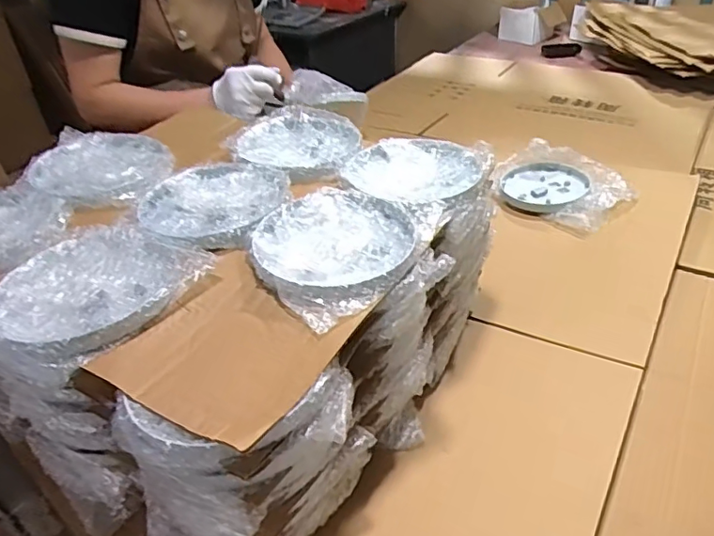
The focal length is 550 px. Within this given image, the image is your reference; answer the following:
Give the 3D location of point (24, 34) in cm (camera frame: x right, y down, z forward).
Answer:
(-109.0, -76.9, 187.3)

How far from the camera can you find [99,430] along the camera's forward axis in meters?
0.43

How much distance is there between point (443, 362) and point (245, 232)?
0.820ft

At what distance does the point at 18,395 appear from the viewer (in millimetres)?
441

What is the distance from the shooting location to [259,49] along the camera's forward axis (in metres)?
1.07

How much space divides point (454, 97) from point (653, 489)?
0.94m

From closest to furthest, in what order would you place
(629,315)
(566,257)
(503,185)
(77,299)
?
(77,299) < (629,315) < (566,257) < (503,185)

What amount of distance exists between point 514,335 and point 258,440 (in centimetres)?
39.1

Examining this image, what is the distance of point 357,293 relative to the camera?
41.2cm

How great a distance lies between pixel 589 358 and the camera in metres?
0.59

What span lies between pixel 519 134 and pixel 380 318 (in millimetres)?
764

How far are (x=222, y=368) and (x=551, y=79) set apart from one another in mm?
1144

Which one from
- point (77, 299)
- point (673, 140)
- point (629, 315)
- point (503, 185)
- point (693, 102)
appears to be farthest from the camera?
point (693, 102)

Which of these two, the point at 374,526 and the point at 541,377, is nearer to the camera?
the point at 374,526

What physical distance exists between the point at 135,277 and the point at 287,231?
5.00 inches

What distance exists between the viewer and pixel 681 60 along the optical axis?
1.11 metres

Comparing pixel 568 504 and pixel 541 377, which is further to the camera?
pixel 541 377

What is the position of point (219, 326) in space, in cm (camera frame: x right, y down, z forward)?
(-10.2, 4.4, 41.5)

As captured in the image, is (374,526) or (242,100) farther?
(242,100)

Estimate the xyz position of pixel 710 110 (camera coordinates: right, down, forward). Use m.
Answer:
(0.718, -0.320, 1.075)

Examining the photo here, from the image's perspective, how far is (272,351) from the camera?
38.8cm

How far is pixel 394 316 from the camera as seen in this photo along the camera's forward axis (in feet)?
1.43

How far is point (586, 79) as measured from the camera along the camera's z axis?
123.1 cm
